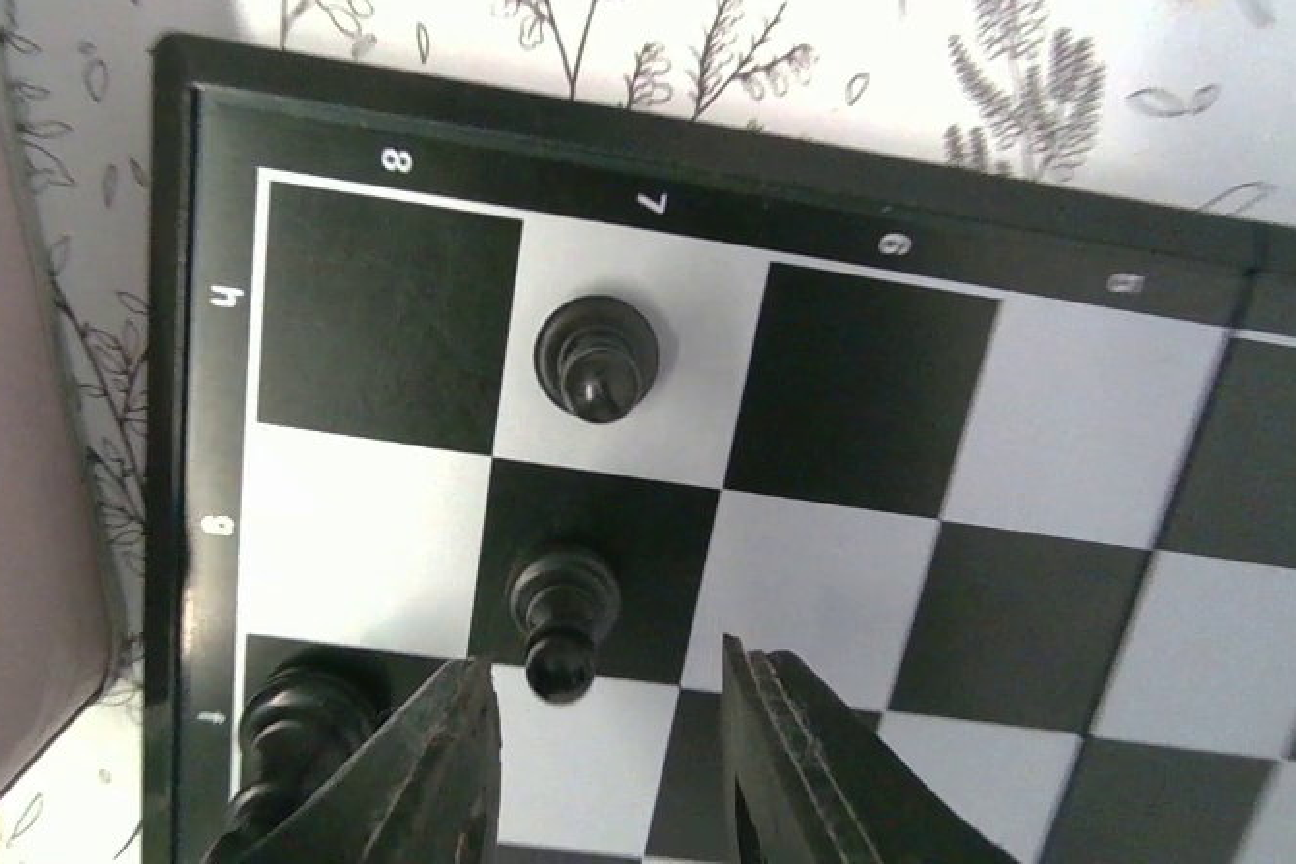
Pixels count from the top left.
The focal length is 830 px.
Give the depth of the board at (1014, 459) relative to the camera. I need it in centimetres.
Approx. 11.5 centimetres.
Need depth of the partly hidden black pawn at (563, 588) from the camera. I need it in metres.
Approx. 0.110 metres.
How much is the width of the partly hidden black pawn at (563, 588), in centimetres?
Approx. 1.3 centimetres.
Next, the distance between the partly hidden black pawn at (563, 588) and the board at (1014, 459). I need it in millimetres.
Approx. 65 millimetres.
